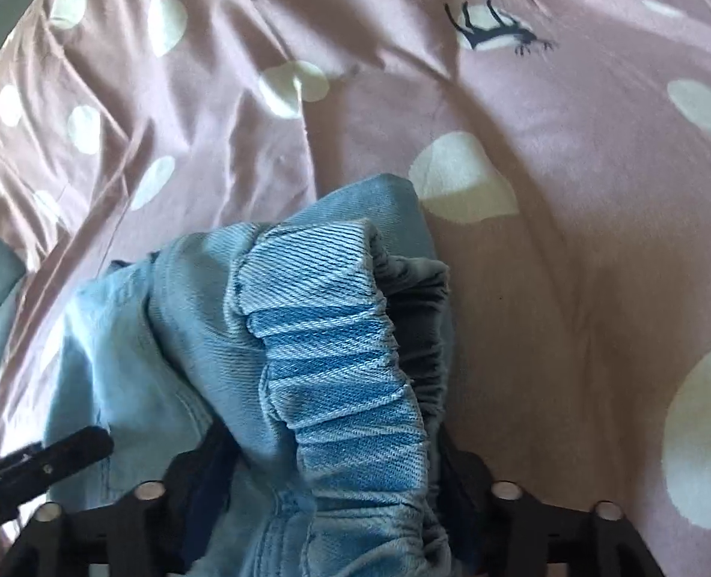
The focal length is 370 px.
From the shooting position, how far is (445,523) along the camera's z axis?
0.260 feet

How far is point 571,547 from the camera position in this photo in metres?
0.06

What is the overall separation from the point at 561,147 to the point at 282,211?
0.529 ft

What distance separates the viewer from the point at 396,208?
14.0 cm

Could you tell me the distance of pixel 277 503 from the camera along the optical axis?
0.307 feet

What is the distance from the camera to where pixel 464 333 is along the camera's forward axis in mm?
137

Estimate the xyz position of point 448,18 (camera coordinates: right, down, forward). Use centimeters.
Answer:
(8.5, -23.9, 25.4)

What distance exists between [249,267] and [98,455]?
12.7 cm

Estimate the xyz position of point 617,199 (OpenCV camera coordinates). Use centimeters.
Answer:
(12.2, -4.5, 13.8)

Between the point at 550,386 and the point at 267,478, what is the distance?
102 mm

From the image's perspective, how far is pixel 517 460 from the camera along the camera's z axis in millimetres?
109

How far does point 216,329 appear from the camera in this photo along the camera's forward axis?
0.329 ft

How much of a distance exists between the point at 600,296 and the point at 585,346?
22 millimetres

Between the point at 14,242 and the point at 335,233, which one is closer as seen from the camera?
the point at 335,233

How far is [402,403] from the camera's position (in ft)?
0.27

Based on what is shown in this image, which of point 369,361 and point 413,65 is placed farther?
point 413,65

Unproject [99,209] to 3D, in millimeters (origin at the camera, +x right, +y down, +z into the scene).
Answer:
(-300, -103, 358)

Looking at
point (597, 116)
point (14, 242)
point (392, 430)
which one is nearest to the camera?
point (392, 430)

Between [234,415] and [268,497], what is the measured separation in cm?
2.8

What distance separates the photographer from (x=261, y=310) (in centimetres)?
9.2

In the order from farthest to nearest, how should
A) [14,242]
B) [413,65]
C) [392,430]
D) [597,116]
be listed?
[14,242] > [413,65] > [597,116] > [392,430]

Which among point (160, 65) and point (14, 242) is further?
point (14, 242)

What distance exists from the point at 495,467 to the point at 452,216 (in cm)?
11.0
